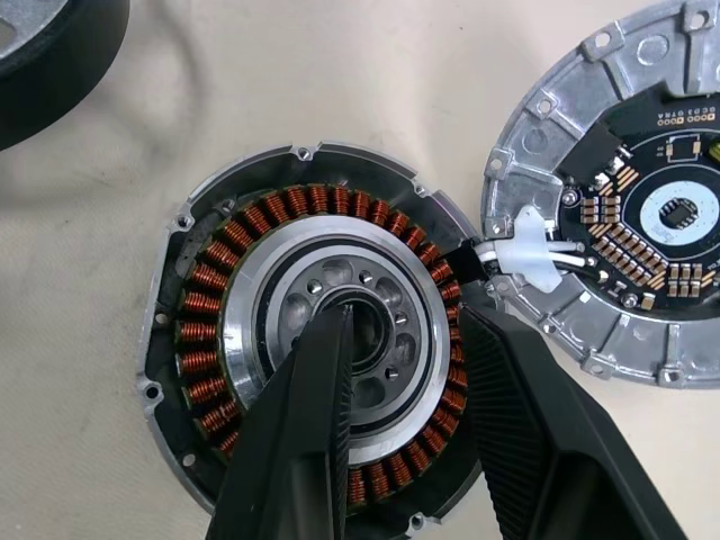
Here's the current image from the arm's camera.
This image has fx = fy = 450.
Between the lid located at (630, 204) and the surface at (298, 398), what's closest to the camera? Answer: surface at (298, 398)
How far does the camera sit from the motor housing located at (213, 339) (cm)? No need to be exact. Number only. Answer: 9
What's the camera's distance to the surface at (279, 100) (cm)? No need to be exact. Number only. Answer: 13
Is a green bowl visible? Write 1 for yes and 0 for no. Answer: 0
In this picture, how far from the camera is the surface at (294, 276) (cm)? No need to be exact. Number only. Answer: 10
